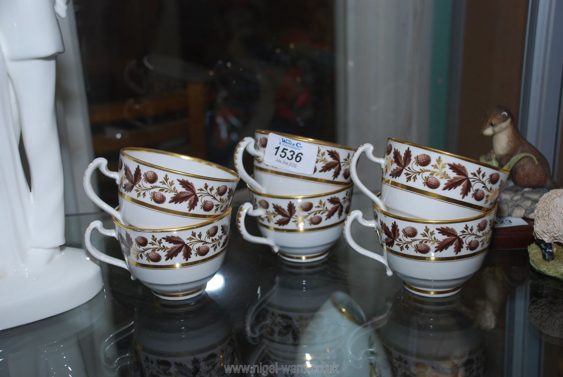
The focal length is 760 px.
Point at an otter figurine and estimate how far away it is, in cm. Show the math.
Position in the image: (514, 147)
Endpoints: (487, 111), (548, 189)
Size in pixels = √((548 - 487)² + (189 - 111)²) = 99 px
Real size ≈ 7.8 cm
Depth = focal length × real size / size in pixels = 760 × 7.8 / 99 = 59.9 cm
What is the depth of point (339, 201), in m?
0.587
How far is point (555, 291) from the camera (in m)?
0.544
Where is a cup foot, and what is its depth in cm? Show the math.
Position in the image: (432, 291)
Endpoints: (405, 288), (460, 289)
Size in pixels = √((460 - 405)² + (289 - 288)²) = 55 px
Real size ≈ 3.9 cm
Depth = focal length × real size / size in pixels = 760 × 3.9 / 55 = 53.9 cm
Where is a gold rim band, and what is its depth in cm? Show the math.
Position in the image: (449, 154)
Endpoints: (387, 138), (509, 172)
Size in pixels = √((509 - 387)² + (172 - 138)²) = 127 px
Real size ≈ 8.3 cm
Depth = focal length × real size / size in pixels = 760 × 8.3 / 127 = 49.7 cm
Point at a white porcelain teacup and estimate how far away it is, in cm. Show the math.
Position in the image: (431, 182)
Endpoints: (350, 169), (500, 193)
Size in pixels = √((500 - 350)² + (193 - 169)²) = 152 px
Real size ≈ 10.1 cm
Depth = focal length × real size / size in pixels = 760 × 10.1 / 152 = 50.5 cm
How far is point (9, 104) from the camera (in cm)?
52.5
